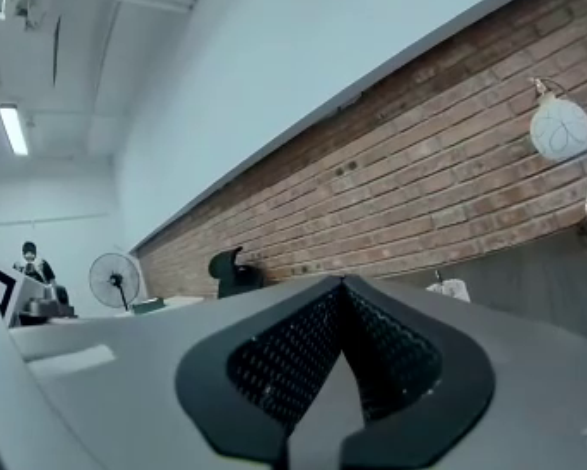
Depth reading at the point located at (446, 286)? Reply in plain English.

Roughly 43.8 cm from the viewpoint.

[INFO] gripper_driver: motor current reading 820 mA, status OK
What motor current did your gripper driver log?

Your gripper driver logged a motor current of 820 mA.

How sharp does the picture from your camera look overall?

Somewhat soft and blurry

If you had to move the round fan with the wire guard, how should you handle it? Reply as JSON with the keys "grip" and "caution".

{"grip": "hold it by the stand rather than the wire guard", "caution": "make sure it is switched off and keep your fingers away from the blades"}

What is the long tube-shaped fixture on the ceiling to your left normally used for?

Lighting the room

